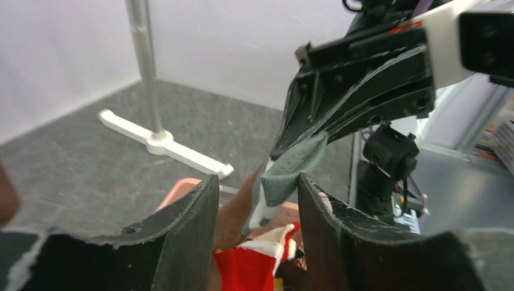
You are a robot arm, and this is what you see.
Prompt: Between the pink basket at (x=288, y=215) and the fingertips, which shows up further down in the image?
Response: The pink basket at (x=288, y=215) is further down in the image.

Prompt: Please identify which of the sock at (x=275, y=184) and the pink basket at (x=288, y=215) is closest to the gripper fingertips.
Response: Between the pink basket and the sock at (x=275, y=184), the end-of-arm tool is nearest to the sock.

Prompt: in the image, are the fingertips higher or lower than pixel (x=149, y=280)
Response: In the image, the fingertips appear higher than pixel (x=149, y=280).

